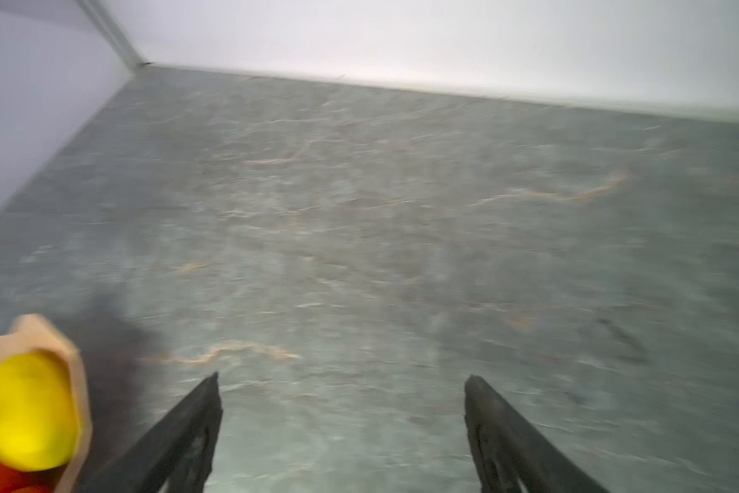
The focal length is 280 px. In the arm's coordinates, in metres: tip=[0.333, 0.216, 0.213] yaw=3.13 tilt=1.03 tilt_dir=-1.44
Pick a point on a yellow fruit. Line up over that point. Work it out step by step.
Yellow fruit: at (25, 422)
Spot straight below the gripper: (389, 407)
Offset right in the image ≈ -0.274 m
Offset up in the image ≈ -0.008 m
Image right, in the arm's axes = (cos(yaw), sin(yaw)) = (cos(3.13), sin(3.13)) = (-1.000, 0.012)
Image up, in the arm's axes = (-sin(yaw), cos(yaw)) = (-0.012, -1.000)
Move = offset right * image right + offset up * image up = -0.274 * (-1.000, 0.012) + (-0.008) * (-0.012, -1.000) = (0.274, 0.005) m
Goal = tip + move = (0.333, 0.216) + (0.274, 0.005) = (0.607, 0.221) m
Distance to move = sqrt(0.274^2 + 0.005^2) = 0.274 m
Lined up to begin with (within 0.02 m)? 0.274 >= 0.02, so no
